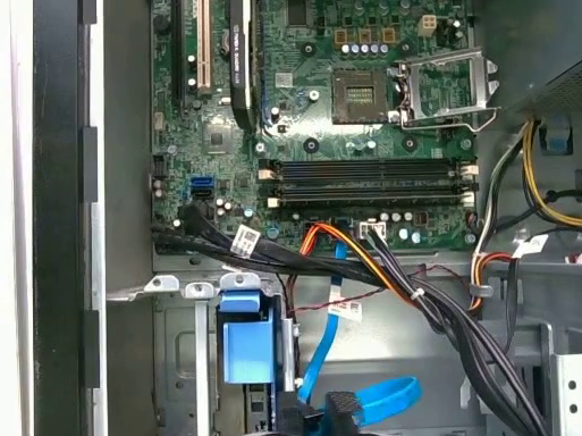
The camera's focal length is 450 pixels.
Give the depth of pixel (429,198) relative to the camera. Report lengths in m.
Answer: 0.326
If I'm looking through this camera, how far away is pixel (439,152) in m?
Answer: 0.346
Along the viewing direction, how far away is pixel (239,383) in m?
Answer: 0.193
Less than 0.5 meters from the camera: is that where pixel (258,99) is? Yes or no?
Answer: Yes
Distance of pixel (303,162) from the lens in m?
Answer: 0.336
What's the depth of pixel (452,11) in this frame in m?
Answer: 0.356
